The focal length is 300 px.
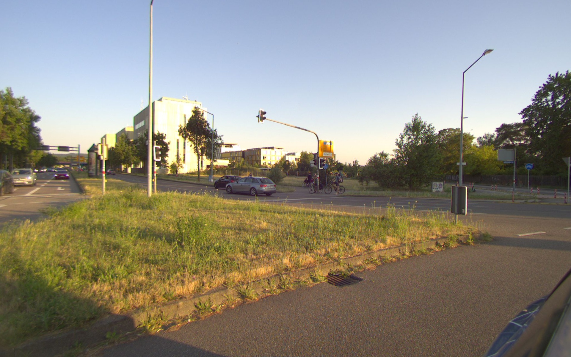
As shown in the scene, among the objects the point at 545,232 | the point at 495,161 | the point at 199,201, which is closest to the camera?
the point at 545,232

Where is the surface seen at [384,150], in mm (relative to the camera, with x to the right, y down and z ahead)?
(10961, -2540, 31601)

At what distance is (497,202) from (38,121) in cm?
6169

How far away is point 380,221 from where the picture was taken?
802 cm

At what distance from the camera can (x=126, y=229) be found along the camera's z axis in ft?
21.5

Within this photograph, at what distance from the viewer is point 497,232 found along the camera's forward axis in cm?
793

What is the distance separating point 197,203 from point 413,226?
790 centimetres

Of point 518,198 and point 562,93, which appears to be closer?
point 518,198

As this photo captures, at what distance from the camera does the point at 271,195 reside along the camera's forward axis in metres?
21.5

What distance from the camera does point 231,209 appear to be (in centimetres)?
989

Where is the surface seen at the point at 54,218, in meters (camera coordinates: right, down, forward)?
(-6.01, 1.11, 7.80)

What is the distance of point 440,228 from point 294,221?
361 centimetres

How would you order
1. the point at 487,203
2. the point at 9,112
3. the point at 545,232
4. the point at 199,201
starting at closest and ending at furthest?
the point at 545,232, the point at 199,201, the point at 487,203, the point at 9,112

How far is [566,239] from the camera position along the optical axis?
7.08 meters

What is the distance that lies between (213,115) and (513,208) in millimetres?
35431

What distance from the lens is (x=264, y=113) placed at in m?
21.9

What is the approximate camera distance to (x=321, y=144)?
26170mm

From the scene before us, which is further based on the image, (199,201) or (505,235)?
(199,201)

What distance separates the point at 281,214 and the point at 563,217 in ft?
35.8

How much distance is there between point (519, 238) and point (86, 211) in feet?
39.5

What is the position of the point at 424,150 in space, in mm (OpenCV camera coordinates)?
(14770, -2448, 30592)

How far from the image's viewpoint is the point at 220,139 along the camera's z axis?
44071mm
